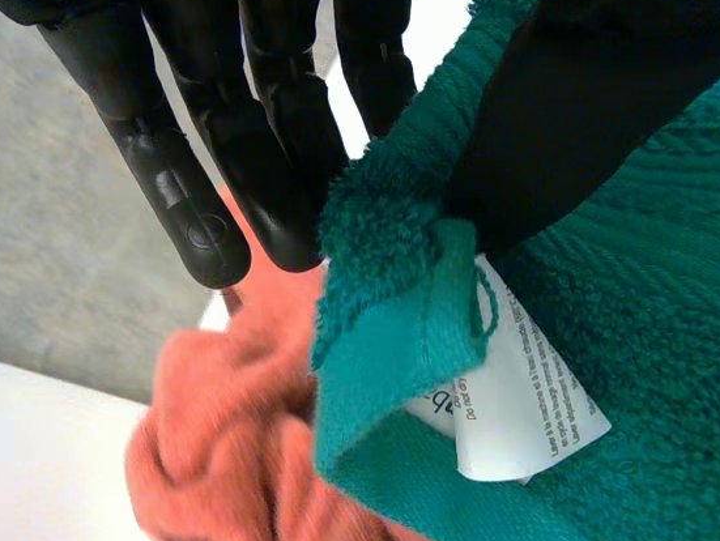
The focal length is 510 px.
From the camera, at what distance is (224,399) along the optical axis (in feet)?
0.729

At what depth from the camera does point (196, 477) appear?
0.201 m

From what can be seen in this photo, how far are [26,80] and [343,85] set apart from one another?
0.309 m

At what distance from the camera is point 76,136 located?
51.9 cm

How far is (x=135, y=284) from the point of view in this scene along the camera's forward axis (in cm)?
58.0

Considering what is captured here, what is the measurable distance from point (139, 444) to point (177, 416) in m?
0.024

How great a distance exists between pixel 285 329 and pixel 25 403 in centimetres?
37.2

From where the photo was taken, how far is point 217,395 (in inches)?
8.80

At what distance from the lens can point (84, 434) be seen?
49.9cm

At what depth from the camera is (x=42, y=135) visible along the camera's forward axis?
507 mm

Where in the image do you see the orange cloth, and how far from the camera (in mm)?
[233,482], 196 mm

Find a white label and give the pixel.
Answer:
(518, 391)

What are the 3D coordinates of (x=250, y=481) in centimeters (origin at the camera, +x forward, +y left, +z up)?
(19.8, 4.3, -8.2)

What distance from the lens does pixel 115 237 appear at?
559mm

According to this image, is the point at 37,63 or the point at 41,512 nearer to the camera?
the point at 41,512

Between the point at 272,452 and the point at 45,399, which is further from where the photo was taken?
the point at 45,399

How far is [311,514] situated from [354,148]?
0.299 meters

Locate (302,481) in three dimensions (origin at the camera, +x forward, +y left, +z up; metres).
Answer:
(0.196, 0.022, -0.081)

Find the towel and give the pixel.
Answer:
(637, 286)
